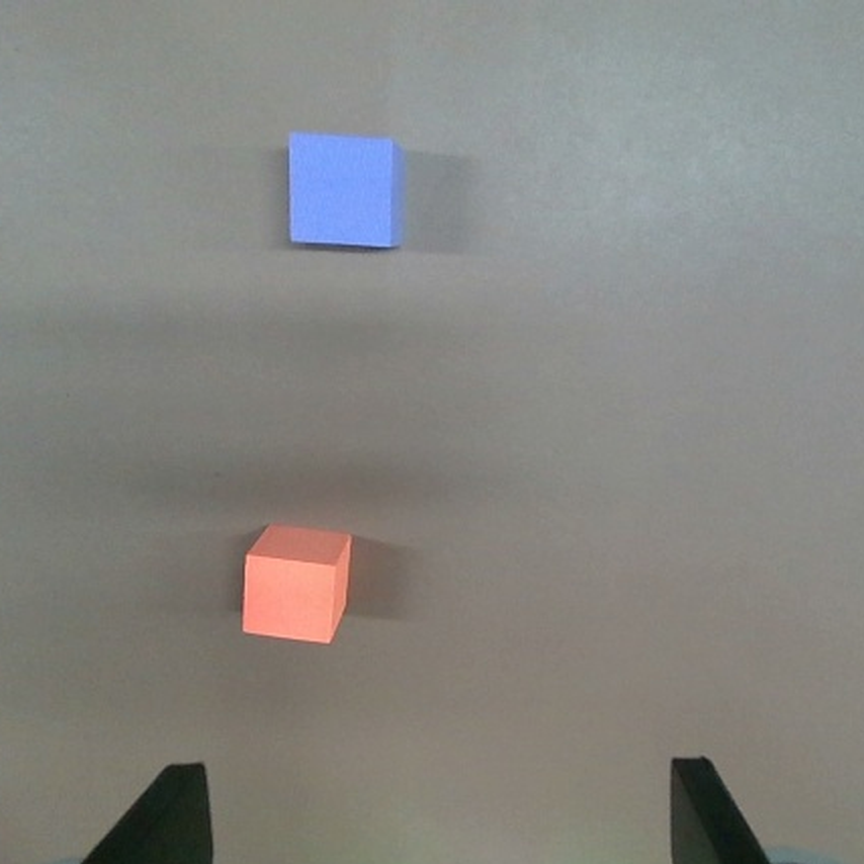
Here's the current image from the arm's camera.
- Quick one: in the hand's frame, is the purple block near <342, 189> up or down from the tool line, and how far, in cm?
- Estimate: 19.8 cm up.
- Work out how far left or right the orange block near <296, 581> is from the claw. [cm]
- It comes to 11.8 cm to the left.
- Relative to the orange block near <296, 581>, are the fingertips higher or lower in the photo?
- In the photo, the fingertips appear lower than the orange block near <296, 581>.
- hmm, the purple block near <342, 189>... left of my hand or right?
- Easy: left.
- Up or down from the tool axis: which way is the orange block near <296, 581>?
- It's down in the gripper's frame.
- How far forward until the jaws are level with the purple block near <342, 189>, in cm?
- 31.3 cm more.
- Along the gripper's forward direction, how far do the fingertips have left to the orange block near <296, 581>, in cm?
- 36.4 cm in the pointing direction.
